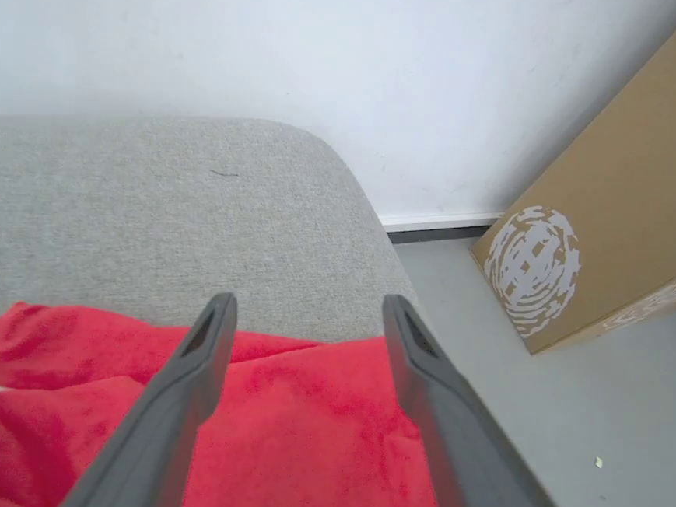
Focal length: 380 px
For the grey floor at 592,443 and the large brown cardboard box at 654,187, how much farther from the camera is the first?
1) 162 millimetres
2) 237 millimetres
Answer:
1
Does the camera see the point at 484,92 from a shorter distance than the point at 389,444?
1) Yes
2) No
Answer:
2
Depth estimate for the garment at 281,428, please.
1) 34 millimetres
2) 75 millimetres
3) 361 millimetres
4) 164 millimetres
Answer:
4
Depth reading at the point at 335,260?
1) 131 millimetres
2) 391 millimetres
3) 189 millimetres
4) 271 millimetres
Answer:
4
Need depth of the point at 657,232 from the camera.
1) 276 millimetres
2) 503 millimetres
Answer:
2
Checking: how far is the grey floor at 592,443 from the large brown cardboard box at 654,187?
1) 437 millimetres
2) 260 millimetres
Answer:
1
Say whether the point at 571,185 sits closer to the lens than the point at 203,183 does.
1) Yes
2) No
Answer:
2
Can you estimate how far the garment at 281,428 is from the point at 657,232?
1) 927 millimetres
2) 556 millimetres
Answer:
2
